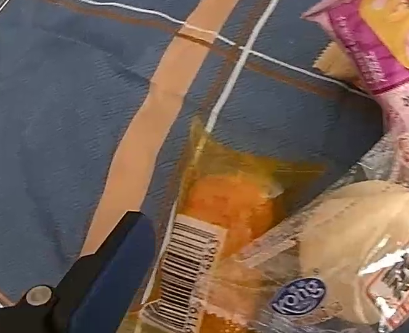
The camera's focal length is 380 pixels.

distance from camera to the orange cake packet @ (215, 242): 5 inches
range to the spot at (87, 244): 8 inches
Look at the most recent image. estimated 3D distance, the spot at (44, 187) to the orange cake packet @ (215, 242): 5 inches
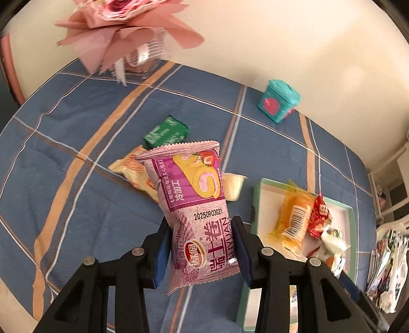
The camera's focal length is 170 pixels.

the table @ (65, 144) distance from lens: 9 inches
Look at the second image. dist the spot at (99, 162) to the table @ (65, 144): 4 inches
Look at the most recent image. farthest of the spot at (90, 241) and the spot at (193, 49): the spot at (193, 49)
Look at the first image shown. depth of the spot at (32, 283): 8 inches
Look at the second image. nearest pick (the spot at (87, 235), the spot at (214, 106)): the spot at (87, 235)
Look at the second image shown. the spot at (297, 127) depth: 16 inches
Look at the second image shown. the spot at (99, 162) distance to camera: 9 inches
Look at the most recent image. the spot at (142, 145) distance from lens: 10 inches
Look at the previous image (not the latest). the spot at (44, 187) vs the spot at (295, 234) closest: the spot at (295, 234)
